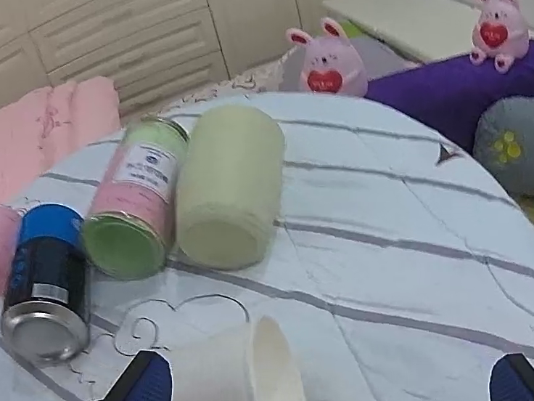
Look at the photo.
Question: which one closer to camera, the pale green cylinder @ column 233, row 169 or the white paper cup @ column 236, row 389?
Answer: white paper cup

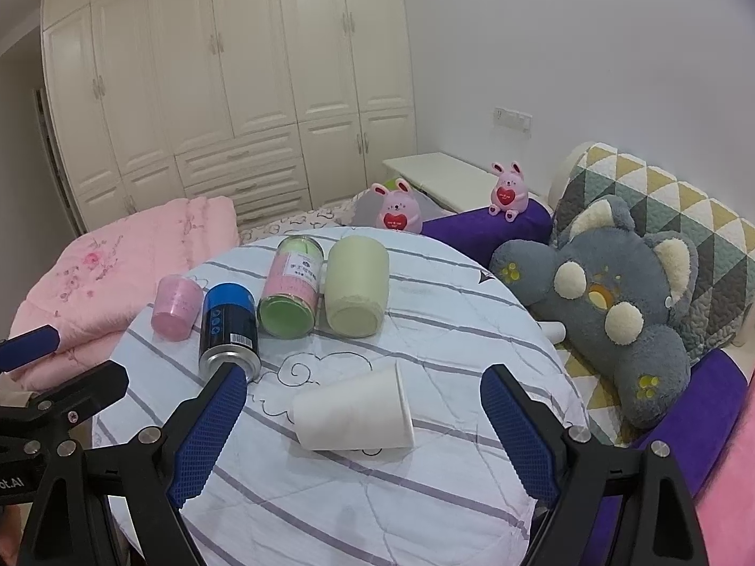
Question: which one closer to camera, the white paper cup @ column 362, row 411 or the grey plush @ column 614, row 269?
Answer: white paper cup

